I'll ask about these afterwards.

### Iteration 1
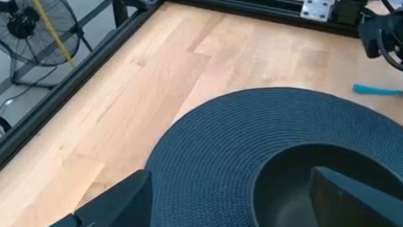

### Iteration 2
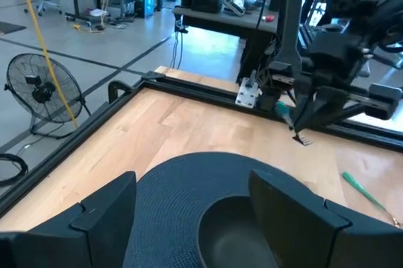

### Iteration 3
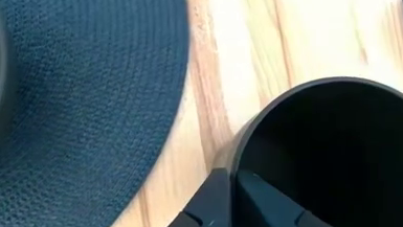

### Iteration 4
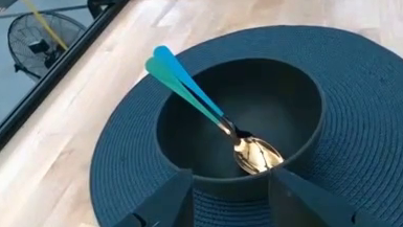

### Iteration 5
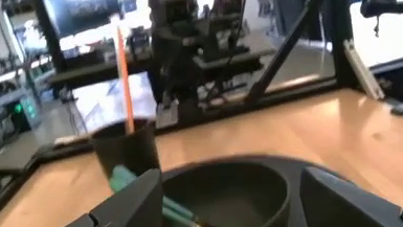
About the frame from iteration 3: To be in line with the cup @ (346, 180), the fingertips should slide 57 millimetres to the right.
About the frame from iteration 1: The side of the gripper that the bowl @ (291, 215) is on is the right.
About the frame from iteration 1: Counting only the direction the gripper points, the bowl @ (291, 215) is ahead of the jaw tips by 205 millimetres.
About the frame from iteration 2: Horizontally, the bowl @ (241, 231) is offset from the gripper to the right.
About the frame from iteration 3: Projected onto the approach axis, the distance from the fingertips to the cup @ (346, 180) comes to 38 millimetres.
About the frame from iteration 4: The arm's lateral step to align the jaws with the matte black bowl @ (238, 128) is 32 millimetres to the right.
